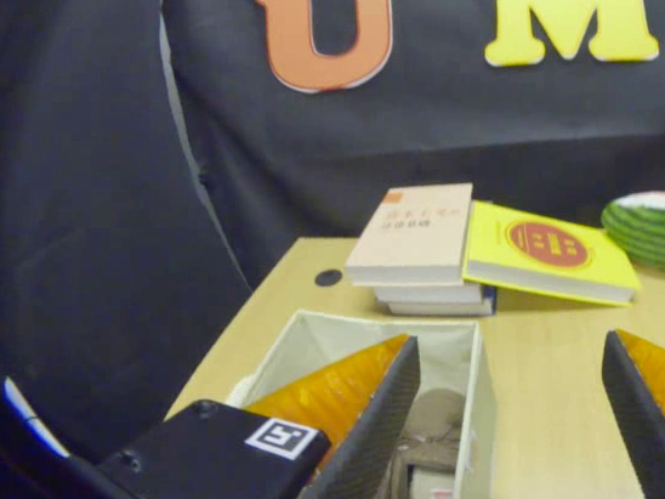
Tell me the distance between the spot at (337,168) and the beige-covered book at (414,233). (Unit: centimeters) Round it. 35cm
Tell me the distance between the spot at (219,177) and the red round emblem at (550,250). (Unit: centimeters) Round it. 87cm
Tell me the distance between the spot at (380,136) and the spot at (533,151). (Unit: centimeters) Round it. 33cm
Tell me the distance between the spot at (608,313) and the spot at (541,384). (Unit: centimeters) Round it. 18cm
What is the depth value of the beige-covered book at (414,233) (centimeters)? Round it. 63cm
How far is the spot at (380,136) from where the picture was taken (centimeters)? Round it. 83cm
